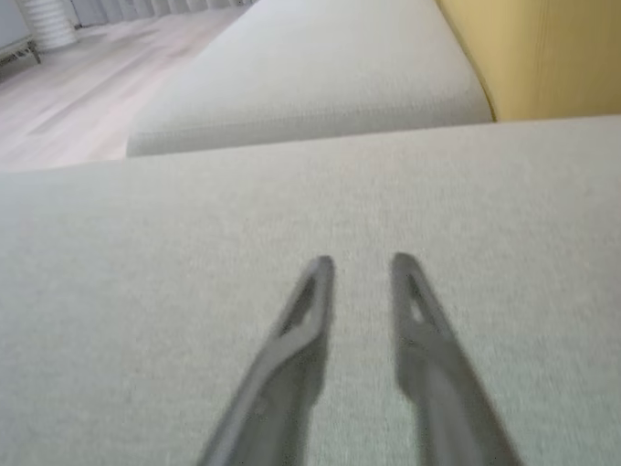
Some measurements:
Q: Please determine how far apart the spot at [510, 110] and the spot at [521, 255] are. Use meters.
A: 0.396
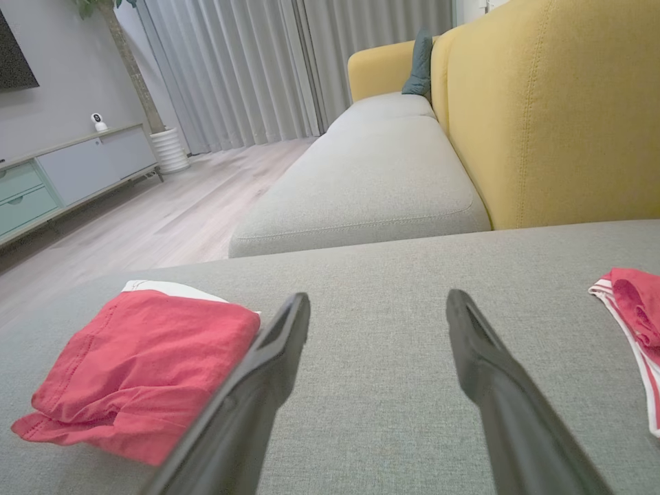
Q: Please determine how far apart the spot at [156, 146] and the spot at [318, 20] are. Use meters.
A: 1.928
